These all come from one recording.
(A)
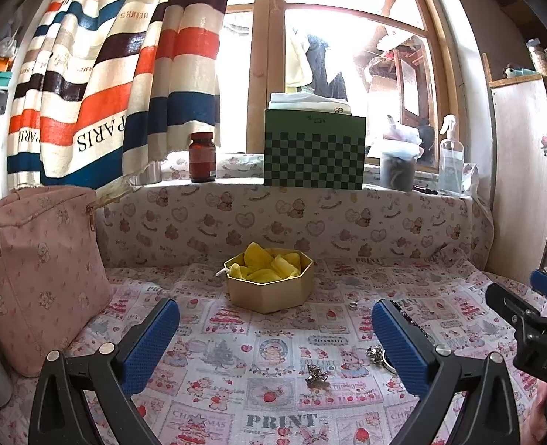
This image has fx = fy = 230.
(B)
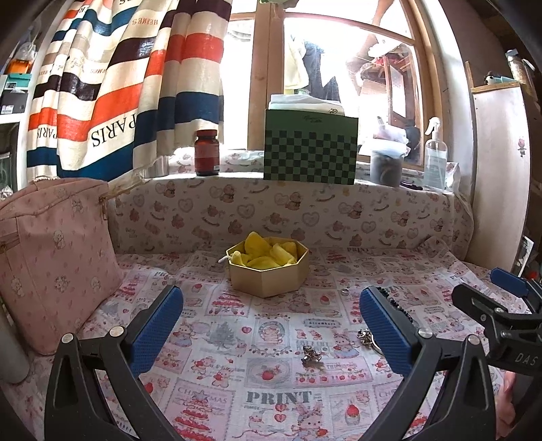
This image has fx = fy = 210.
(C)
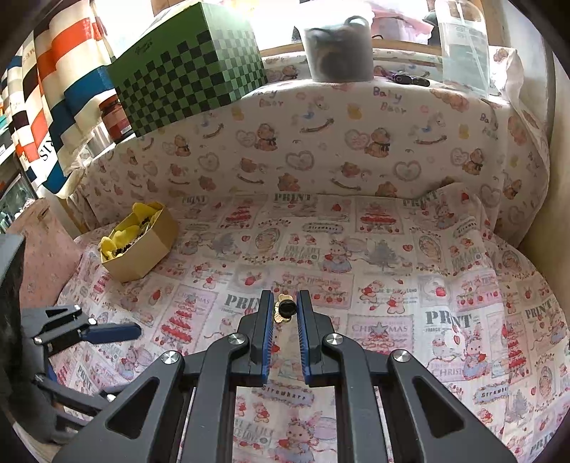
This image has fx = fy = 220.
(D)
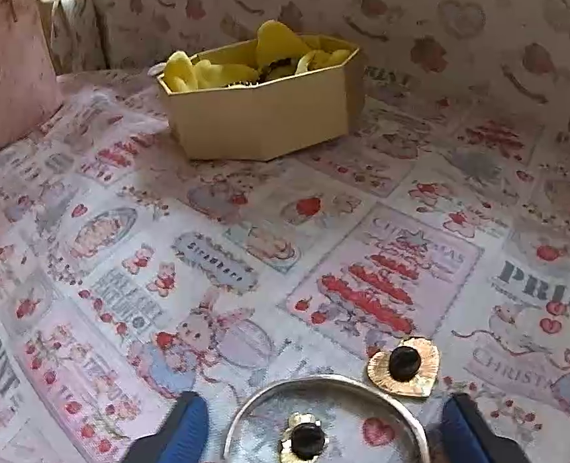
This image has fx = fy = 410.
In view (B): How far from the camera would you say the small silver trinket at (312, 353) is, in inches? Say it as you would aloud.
Seven inches
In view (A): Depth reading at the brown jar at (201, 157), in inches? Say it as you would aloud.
Sixteen inches
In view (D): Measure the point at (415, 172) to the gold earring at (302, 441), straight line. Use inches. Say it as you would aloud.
Six inches
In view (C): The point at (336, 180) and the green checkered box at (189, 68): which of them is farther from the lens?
The point at (336, 180)
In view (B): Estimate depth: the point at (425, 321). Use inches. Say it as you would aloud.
Eight inches
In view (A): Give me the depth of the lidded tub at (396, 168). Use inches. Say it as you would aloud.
Sixteen inches
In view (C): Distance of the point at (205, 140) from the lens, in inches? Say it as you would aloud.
Ten inches
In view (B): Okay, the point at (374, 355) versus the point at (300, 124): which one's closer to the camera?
The point at (374, 355)
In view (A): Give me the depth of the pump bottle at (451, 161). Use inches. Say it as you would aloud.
Seventeen inches
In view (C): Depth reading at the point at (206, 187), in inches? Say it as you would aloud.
Thirteen inches
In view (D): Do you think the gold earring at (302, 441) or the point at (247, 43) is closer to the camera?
The gold earring at (302, 441)
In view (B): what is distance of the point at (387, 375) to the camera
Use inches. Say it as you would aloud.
Five inches
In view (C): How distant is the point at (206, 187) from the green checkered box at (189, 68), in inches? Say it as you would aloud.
Eight inches
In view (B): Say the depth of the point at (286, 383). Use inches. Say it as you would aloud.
Six inches
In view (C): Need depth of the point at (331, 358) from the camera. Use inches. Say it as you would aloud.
Three inches
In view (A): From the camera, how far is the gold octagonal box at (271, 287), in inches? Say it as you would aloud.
Ten inches
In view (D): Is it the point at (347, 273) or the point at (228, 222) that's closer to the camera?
The point at (347, 273)
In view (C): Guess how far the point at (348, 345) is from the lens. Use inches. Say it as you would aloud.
Three inches
